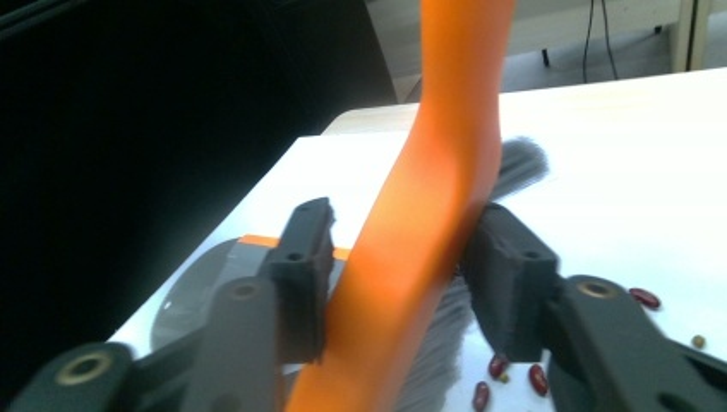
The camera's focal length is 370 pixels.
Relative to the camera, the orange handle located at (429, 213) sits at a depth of 3 in.
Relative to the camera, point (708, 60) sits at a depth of 48 in.
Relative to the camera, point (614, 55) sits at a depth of 57 in.
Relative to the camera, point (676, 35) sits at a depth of 45 in.
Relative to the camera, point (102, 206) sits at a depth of 27 in.
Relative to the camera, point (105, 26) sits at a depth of 28 in.
